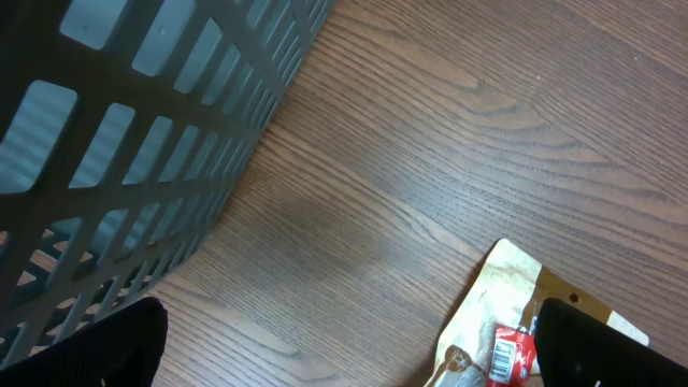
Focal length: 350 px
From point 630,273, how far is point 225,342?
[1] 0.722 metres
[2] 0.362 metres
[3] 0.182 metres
2
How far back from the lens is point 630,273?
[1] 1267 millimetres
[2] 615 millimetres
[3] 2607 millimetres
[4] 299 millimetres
4
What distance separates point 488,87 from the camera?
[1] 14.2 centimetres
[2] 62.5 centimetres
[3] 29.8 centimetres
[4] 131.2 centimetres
3
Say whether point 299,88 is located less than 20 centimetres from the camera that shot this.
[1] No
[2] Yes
1
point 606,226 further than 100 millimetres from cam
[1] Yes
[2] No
1
